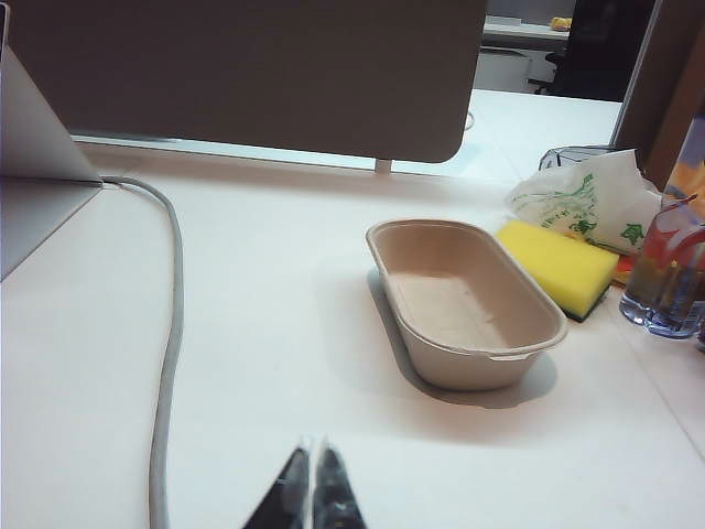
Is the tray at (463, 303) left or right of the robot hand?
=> Right, judging by the image.
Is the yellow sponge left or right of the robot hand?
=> Right, judging by the image.
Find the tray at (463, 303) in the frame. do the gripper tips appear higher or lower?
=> The gripper tips are lower in the frame.
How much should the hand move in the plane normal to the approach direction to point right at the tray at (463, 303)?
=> Move 100 millimeters to the right and 124 millimeters down.
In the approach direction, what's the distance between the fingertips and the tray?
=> Estimated 295 millimeters.
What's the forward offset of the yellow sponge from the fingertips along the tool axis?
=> About 311 millimeters.
